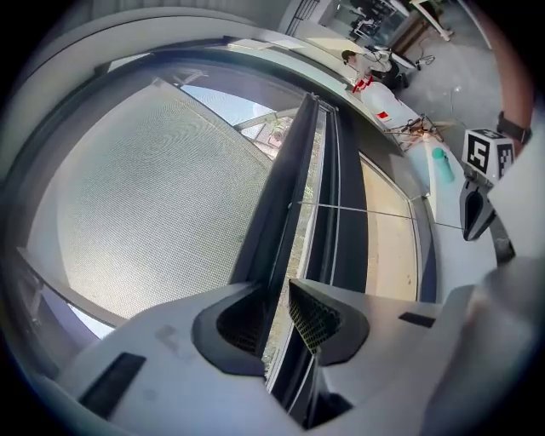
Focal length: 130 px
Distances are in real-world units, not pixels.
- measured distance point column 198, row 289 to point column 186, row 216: 23.7 cm.
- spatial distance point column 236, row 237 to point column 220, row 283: 17.4 cm.
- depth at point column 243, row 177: 53.3 cm.
